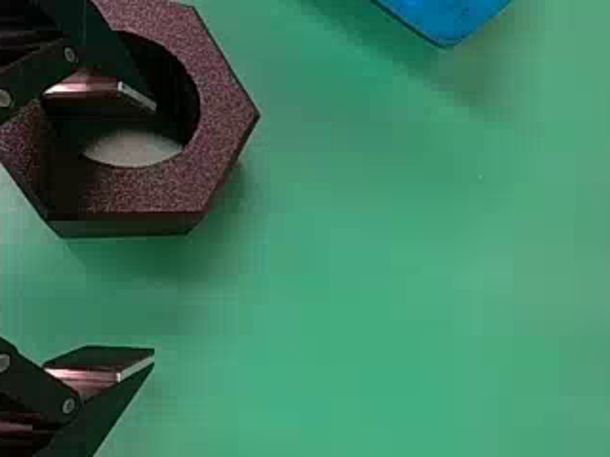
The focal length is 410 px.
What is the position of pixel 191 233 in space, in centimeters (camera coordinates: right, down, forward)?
(-5.4, 0.2, 20.3)

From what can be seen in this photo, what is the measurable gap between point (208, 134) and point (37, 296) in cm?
9.7

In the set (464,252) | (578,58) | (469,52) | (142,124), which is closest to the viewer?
(142,124)

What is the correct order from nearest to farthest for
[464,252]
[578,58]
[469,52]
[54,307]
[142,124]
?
[54,307]
[142,124]
[464,252]
[469,52]
[578,58]

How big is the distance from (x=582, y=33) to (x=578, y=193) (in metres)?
0.156

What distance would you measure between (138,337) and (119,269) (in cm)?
3.2

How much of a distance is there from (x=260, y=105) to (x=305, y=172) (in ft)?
0.142

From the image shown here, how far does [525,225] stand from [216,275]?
0.224 metres

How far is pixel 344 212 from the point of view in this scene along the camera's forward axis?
0.236 metres

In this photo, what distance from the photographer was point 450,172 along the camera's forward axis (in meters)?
0.271

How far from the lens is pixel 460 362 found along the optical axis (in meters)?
0.252

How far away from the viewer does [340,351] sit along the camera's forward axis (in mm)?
223

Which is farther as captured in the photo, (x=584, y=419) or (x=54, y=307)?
(x=584, y=419)

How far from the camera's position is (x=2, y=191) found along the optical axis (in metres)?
0.177

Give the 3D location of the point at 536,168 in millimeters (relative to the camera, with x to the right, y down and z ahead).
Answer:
(179, -47, 304)

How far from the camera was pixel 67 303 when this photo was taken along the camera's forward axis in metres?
0.180

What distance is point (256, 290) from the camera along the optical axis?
0.691ft

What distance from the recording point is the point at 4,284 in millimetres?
173

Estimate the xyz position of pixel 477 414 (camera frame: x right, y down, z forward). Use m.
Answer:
(0.110, 0.119, 0.253)

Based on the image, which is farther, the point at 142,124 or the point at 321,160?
the point at 321,160

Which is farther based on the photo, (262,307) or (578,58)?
(578,58)

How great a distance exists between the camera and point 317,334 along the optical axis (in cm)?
21.9

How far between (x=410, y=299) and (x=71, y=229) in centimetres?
17.8
